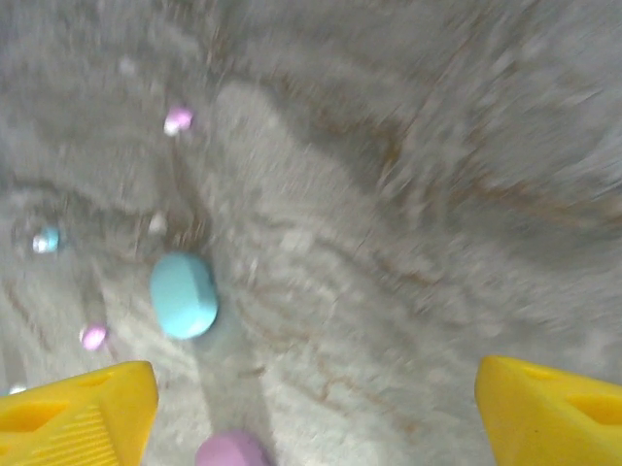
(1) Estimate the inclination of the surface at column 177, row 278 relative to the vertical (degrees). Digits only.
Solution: 86
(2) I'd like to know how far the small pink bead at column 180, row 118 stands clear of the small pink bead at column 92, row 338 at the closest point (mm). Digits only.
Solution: 173
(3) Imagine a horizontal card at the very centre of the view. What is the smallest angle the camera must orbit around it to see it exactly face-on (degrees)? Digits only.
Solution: 28
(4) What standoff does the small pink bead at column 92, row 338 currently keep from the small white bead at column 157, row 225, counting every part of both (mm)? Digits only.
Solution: 89
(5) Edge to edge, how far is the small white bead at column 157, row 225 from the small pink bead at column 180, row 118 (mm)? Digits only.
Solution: 70
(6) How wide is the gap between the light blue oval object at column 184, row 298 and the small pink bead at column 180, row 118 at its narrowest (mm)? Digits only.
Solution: 115
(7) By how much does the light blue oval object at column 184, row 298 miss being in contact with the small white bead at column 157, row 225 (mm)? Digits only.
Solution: 44
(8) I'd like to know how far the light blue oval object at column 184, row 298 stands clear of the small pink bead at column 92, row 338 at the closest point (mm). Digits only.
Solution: 83
